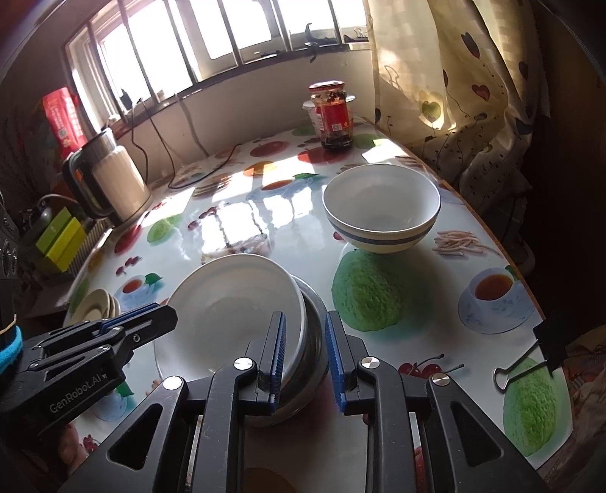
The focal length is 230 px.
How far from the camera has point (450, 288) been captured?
181mm

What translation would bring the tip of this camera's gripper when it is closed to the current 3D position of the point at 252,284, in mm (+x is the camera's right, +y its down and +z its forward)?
(-37, -17, 34)

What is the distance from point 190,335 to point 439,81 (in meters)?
0.581

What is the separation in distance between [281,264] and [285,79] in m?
0.541

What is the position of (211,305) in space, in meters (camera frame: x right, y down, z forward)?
(-0.071, 0.037, 0.168)

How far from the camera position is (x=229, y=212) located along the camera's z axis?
345 millimetres

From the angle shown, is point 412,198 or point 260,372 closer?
point 260,372

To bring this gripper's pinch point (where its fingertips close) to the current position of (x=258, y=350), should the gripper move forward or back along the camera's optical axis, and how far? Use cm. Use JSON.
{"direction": "back", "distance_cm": 4.3}

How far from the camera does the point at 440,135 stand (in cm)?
40.8

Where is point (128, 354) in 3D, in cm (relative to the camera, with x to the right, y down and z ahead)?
(-8.9, 5.0, 8.7)

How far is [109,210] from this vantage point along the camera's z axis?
1.256 ft

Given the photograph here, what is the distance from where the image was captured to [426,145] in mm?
446

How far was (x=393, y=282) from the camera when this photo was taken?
0.664ft

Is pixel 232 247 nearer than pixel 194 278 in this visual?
No

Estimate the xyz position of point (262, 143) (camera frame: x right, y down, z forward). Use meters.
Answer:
(-0.103, -0.289, 0.537)

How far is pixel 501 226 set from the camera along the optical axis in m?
0.453

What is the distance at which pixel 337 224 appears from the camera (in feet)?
0.617

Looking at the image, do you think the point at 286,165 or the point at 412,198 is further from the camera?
the point at 286,165

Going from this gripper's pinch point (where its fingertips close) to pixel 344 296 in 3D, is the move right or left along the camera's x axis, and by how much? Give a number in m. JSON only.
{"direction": "right", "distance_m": 0.037}

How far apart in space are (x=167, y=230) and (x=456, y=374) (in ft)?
1.465

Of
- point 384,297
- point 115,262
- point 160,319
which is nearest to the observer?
point 160,319

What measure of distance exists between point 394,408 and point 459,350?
5.46 inches

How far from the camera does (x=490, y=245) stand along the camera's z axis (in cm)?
19.5

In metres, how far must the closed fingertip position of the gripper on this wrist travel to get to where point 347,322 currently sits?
0.072

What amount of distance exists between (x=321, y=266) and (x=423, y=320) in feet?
0.369

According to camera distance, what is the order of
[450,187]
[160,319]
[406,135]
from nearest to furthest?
[160,319]
[450,187]
[406,135]

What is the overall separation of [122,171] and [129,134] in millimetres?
279
